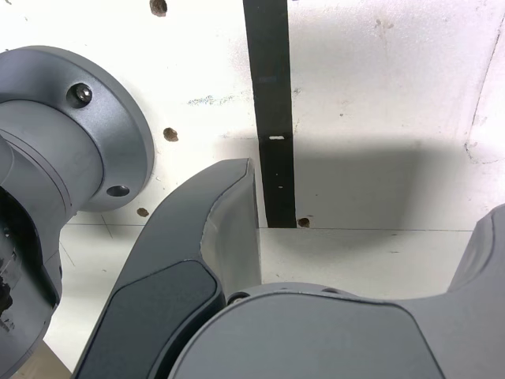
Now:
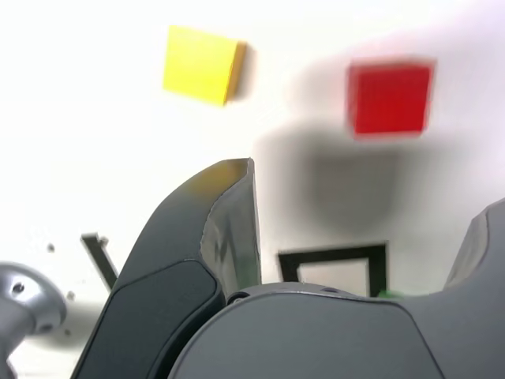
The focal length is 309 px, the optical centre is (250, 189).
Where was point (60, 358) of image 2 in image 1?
[116, 257]
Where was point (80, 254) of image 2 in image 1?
[222, 31]
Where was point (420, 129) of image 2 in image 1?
out of view
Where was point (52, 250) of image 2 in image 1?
[157, 18]
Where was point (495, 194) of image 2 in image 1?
out of view
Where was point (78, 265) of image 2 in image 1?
[206, 63]
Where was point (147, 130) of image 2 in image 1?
out of view
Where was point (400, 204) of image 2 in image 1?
out of view
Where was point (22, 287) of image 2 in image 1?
[84, 100]
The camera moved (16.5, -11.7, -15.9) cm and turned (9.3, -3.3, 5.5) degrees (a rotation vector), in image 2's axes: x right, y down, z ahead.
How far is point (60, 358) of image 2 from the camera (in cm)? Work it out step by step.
Same point in image 1: (116, 257)
Lens distortion: small
Without the rotation = (116, 257) rotated by (-9.3, 3.3, -5.5) degrees = (140, 322)
Disparity in x = 140 - 60 = 80 px
Pixels from centre = 140 - 250 = -110 px
Depth = (focal length * move right - pixels from centre * move ahead) / disparity = (309 * 16.5 - (-110) * (-15.9)) / 80 = (5098.5 - 1749) / 80 = 3349.5 / 80 = 41.9 cm
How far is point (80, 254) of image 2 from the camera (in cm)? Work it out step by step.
Same point in image 1: (222, 31)
Lens distortion: small
Without the rotation = (222, 31) rotated by (-9.3, 3.3, -5.5) degrees = (229, 93)
Disparity in y = 93 - 254 = -161 px
Pixels from centre = 93 - 189 = -96 px
Depth = (focal length * move down - pixels from centre * move ahead) / disparity = (309 * (-11.7) - (-96) * (-15.9)) / (-161) = (-3615.3 - 1526.4) / (-161) = -5141.7 / (-161) = 31.9 cm
